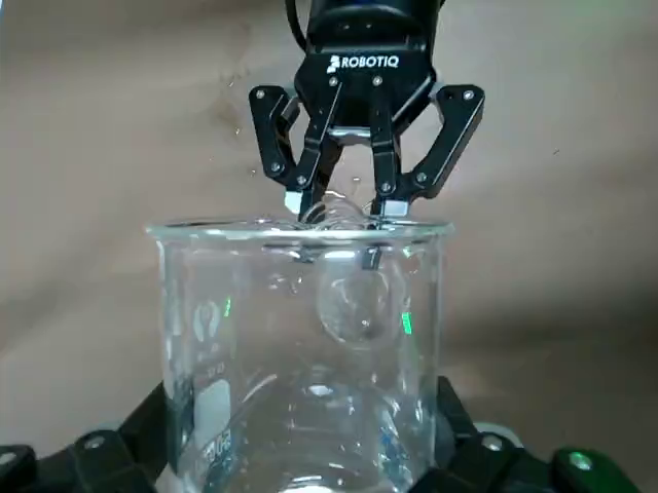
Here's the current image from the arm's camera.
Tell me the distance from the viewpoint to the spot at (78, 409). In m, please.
Its depth is about 0.336 m.
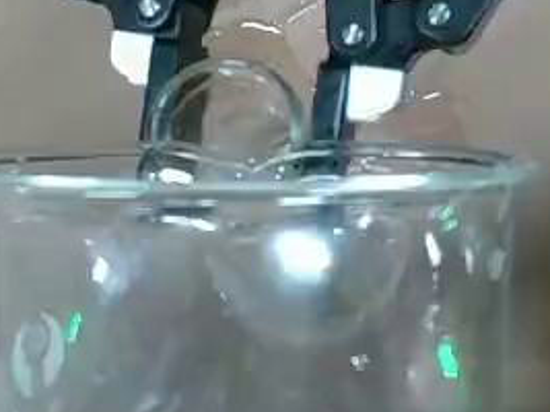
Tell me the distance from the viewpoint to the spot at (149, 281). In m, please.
Its depth is about 0.183 m.
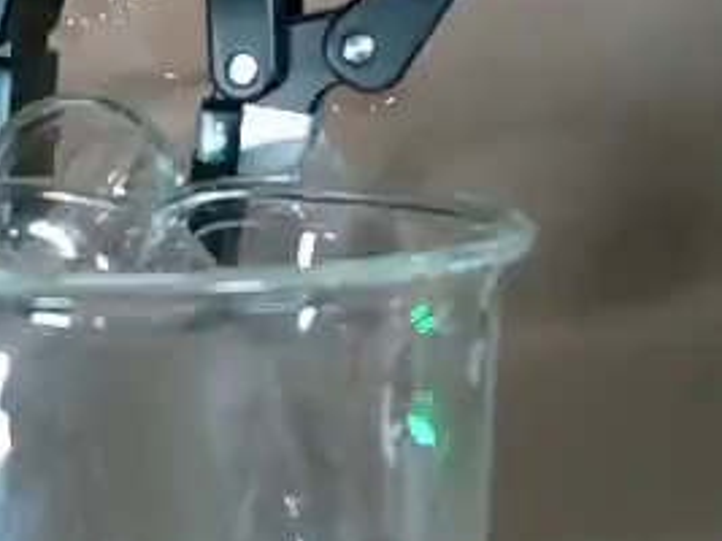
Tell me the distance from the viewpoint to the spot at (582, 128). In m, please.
Its depth is about 0.351 m.
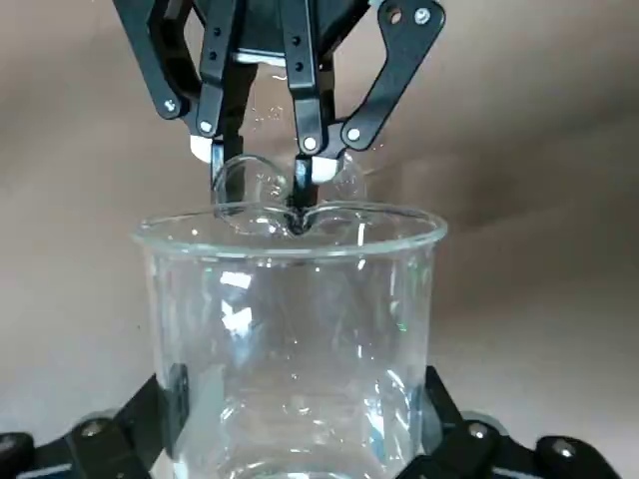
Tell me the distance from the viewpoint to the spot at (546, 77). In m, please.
Its depth is about 0.320 m.
